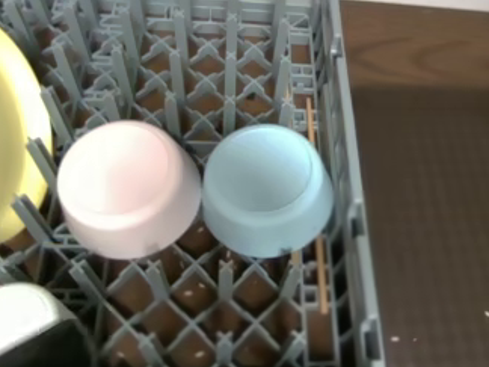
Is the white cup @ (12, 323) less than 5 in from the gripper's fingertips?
No

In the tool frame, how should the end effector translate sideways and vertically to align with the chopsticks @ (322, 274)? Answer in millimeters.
Right by 12 mm, then down by 208 mm

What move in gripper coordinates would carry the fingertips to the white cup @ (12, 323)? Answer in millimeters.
Left by 182 mm, then down by 143 mm, then forward by 157 mm

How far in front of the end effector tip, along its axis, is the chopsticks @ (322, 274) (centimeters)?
29.1 cm

